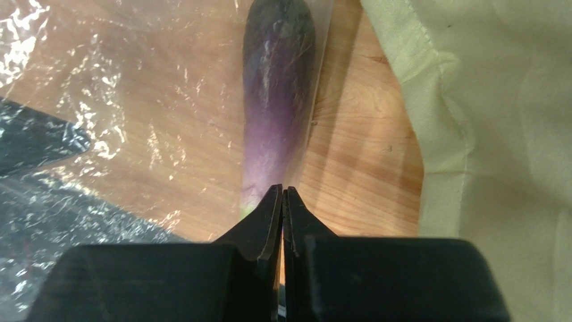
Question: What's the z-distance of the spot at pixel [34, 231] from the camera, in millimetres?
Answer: 323

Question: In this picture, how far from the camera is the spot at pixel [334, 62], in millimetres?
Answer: 202

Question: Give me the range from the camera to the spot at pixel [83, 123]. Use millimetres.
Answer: 282

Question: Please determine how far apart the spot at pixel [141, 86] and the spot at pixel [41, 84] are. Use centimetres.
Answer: 12.4

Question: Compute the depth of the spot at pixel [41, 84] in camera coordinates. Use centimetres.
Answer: 28.7

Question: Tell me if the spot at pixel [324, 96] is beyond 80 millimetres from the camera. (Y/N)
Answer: Y

